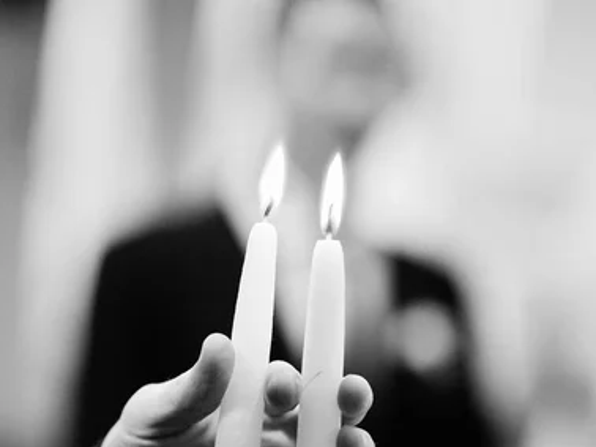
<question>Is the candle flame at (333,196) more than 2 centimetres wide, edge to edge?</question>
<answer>no</answer>
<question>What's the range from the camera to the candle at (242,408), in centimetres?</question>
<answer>About 53.8 centimetres.</answer>
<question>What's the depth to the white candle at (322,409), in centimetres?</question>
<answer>Somewhere near 53.4 centimetres.</answer>
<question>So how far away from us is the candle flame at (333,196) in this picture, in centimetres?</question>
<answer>57.9 centimetres or so.</answer>
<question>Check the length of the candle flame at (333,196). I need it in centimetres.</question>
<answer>3.7 centimetres or so.</answer>
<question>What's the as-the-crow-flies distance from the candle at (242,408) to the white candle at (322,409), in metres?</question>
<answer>0.034 metres or so.</answer>
